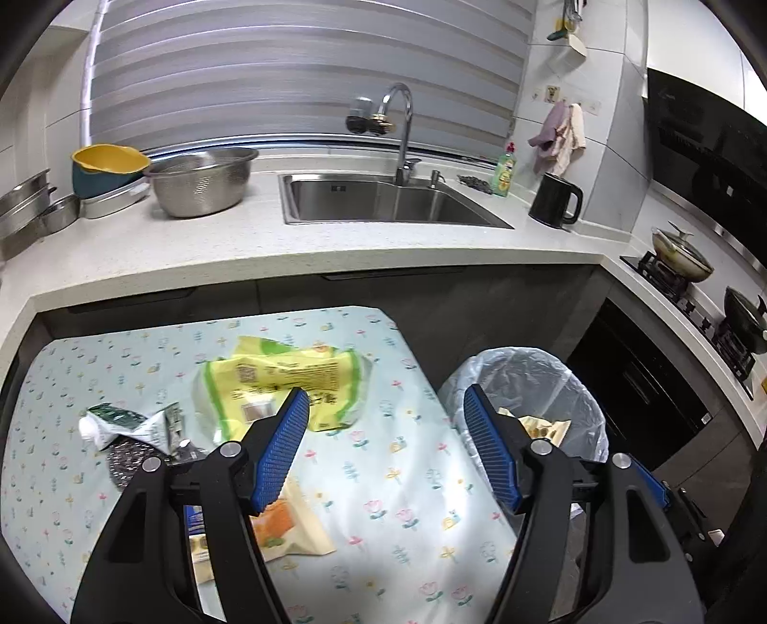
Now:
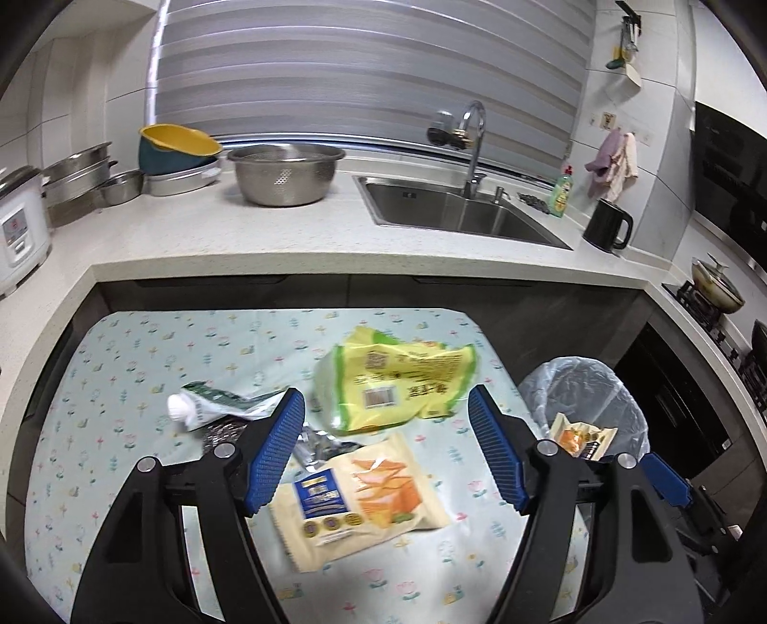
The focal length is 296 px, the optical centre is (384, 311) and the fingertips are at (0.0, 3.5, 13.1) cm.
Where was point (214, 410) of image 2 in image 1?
[109, 430]
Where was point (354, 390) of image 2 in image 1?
[233, 405]
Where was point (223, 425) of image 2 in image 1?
[122, 444]
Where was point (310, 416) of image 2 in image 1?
[202, 433]
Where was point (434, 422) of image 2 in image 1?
[327, 435]
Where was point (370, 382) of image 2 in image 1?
[248, 396]
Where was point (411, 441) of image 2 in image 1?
[300, 457]
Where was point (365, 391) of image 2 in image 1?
[244, 406]
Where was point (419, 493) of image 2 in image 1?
[294, 516]
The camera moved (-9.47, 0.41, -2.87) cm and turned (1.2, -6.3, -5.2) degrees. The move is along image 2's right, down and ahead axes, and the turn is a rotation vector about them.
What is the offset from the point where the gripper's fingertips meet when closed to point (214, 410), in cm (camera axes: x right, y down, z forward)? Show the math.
Same point in image 1: (109, 430)
Lens distortion: too large to triangulate
Depth ≈ 22.2 cm
Right of the camera ≈ -15.1 cm
Down from the camera ≈ 8.7 cm
Offset = (right, down, depth) − fingertips = (-15.1, 8.7, 22.2) − (0.0, 3.5, 13.1) = (-15.1, 5.2, 9.1) cm
Between the fingers? no
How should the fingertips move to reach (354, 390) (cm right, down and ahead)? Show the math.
Same point in image 1: (233, 405)
Lens distortion: too large to triangulate
Depth ≈ 28.9 cm
Right of the camera ≈ -3.1 cm
Down from the camera ≈ 7.9 cm
Offset = (right, down, depth) − fingertips = (-3.1, 7.9, 28.9) − (0.0, 3.5, 13.1) = (-3.1, 4.4, 15.8) cm
Between the fingers? no
